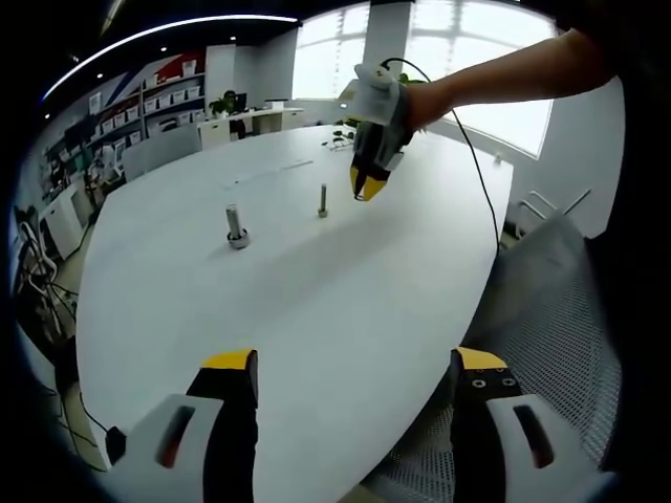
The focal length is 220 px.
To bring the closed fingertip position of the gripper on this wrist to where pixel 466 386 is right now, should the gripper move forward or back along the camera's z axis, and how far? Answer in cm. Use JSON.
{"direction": "back", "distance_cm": 4.4}

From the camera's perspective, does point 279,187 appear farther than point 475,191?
No

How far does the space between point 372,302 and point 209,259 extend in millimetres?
245

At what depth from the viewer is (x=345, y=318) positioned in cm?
24.2

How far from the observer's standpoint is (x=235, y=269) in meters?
0.278

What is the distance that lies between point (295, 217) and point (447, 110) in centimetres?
30.7

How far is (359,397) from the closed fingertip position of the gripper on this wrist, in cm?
9.2

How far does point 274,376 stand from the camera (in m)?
0.180

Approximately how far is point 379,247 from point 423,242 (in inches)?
3.35

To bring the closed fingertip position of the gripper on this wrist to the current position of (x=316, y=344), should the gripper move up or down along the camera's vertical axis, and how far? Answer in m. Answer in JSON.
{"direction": "down", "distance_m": 0.031}

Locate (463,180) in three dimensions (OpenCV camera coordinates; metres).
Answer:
(0.429, -0.279, 0.703)

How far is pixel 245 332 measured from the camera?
8.31 inches

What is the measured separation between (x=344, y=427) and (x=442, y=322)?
16.6 cm

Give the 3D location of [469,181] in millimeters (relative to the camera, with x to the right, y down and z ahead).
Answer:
(453, -278, 703)

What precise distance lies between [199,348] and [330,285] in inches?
6.98

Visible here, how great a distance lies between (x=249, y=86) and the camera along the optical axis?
3.205 meters

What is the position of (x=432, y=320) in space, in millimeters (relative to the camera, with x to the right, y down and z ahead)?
(103, 77, 247)

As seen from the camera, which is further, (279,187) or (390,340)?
(279,187)

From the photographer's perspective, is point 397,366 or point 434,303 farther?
point 434,303

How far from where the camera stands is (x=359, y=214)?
0.416 meters

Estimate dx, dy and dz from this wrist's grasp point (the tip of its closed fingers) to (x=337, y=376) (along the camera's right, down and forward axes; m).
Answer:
(-0.013, 0.056, 0.073)

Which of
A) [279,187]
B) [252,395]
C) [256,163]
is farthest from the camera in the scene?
[256,163]

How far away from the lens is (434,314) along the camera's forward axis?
0.830 feet

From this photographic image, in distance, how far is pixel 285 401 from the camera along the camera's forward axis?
16.3cm

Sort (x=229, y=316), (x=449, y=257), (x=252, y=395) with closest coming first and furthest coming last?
1. (x=252, y=395)
2. (x=229, y=316)
3. (x=449, y=257)

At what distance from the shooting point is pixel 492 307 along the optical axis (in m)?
0.269

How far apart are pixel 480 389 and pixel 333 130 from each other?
4.574 feet
